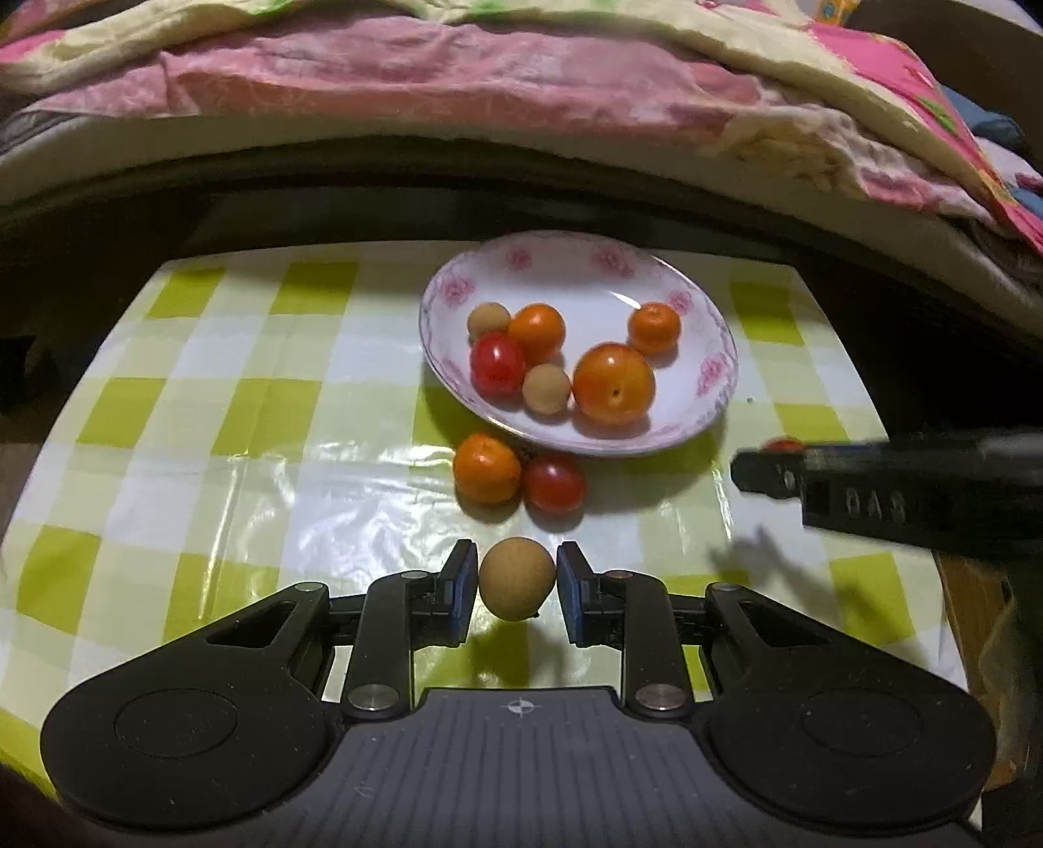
The red tomato at pixel (497,360) width (mm)?
28 millimetres
Compare the depth of the tan fruit at pixel (487,316) and the small brown round fruit at pixel (515,575). Which is farther?
The tan fruit
How much distance separates the camera from the red tomato at pixel (497,360) (mm)?
248 millimetres
